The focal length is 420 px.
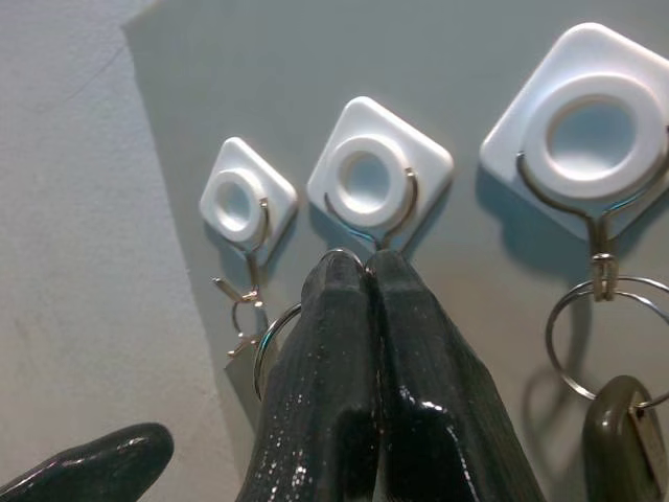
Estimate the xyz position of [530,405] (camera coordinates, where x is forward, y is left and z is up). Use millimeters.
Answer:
(116, -54, -44)

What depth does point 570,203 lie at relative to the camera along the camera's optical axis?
0.10 m

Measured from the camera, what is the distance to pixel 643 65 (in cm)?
8.5

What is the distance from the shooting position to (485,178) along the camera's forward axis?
0.367 ft

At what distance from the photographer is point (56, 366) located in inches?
12.57

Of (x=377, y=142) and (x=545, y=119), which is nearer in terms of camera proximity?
(x=545, y=119)

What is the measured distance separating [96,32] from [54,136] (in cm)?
7.9

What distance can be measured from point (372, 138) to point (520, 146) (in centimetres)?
4.0

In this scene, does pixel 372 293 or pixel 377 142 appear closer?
pixel 372 293

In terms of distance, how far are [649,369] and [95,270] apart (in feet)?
0.90

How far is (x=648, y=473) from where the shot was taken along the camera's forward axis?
0.09 metres

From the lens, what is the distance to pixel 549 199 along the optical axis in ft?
0.33

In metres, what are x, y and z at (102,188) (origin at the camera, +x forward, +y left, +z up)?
(0.234, 0.129, 0.032)

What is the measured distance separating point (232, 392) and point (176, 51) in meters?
0.15

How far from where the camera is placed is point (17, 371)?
14.49 inches

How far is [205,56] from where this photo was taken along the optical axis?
16.2 centimetres

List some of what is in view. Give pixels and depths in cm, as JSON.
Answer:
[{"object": "dark-headed key", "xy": [618, 424], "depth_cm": 8.9}]

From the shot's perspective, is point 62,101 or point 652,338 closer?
point 652,338
